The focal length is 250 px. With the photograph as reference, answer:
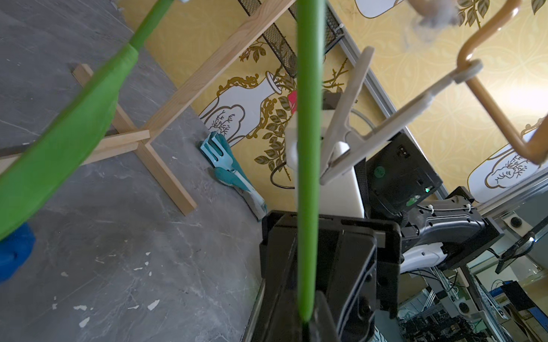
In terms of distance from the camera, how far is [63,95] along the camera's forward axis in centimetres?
38.9

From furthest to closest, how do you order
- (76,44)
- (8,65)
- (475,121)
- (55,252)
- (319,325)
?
(475,121) > (76,44) > (8,65) > (55,252) > (319,325)

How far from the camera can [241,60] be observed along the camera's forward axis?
678 mm

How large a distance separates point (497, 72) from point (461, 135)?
0.160m

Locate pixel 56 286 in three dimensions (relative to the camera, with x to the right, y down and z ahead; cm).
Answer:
(-20.5, 10.2, 26.5)

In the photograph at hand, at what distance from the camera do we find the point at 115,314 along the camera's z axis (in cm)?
28.9

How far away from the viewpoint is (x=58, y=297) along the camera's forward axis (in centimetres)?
26.3

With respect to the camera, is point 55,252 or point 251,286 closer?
point 55,252

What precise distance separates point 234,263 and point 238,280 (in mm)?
29

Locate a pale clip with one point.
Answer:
(342, 131)

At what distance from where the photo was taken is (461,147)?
2.033 feet

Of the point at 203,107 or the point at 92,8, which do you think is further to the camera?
the point at 203,107

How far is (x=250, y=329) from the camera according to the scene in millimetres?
416

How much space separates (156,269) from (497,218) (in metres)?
0.806

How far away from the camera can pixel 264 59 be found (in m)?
0.665

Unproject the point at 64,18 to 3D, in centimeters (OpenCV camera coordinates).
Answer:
(-36.5, -25.4, 47.6)

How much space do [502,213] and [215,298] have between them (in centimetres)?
74.2

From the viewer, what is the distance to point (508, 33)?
0.534m
